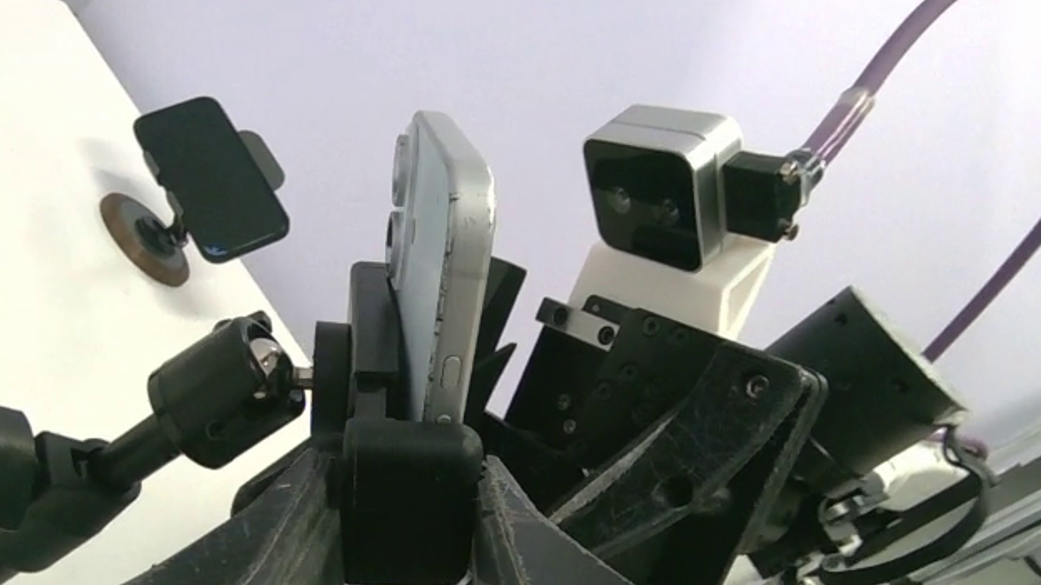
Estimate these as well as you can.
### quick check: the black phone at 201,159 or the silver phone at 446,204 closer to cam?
The silver phone.

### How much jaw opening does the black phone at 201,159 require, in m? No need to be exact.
0.07 m.

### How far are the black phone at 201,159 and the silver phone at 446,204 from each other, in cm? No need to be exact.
52 cm.

